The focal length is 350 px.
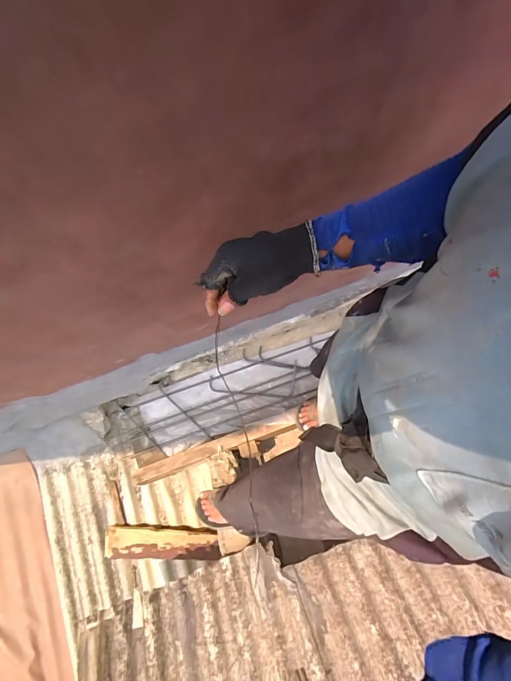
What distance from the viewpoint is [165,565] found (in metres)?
1.303

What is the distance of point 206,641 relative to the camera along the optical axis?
892mm

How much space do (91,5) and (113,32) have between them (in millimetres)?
19

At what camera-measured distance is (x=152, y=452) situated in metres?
1.345

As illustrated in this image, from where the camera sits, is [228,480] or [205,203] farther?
[228,480]

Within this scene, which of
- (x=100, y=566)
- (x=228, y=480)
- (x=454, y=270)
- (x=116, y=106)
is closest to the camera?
(x=454, y=270)

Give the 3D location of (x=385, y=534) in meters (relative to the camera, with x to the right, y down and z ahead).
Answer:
(0.164, 0.245, 0.448)

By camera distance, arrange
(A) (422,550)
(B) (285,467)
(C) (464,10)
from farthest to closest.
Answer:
1. (B) (285,467)
2. (A) (422,550)
3. (C) (464,10)

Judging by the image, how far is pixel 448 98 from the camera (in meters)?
0.428

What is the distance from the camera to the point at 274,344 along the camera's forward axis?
1.406 meters

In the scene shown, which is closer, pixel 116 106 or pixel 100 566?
pixel 116 106

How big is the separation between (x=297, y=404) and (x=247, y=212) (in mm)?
989

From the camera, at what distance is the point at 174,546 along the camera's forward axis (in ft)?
4.311

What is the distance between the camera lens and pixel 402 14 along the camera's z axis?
30.6 cm

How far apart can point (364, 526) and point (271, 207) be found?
18.03 inches

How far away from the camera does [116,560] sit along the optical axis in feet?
4.434

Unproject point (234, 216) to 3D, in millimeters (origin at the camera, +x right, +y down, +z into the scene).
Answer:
(-29, -170, 482)

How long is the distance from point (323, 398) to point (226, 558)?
2.364ft

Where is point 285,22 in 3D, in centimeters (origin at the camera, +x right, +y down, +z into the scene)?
(2.3, -24.2, 26.7)

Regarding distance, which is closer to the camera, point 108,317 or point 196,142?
point 196,142

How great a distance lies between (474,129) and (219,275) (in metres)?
0.425

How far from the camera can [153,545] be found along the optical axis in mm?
1315

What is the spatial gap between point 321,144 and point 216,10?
0.206 m
